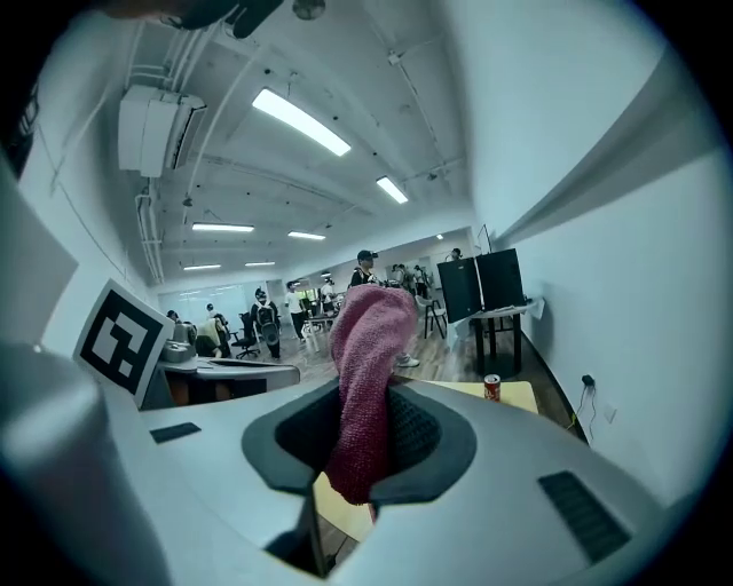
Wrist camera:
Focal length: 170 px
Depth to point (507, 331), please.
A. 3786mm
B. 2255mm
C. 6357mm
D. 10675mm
B.
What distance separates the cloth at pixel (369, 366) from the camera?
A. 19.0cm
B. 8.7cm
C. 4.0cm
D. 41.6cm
B.
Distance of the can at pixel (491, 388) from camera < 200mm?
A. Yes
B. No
B.
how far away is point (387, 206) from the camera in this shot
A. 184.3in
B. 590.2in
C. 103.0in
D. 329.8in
A.
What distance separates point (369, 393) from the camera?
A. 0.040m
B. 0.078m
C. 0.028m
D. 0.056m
B.
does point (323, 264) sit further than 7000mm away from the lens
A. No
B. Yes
A.
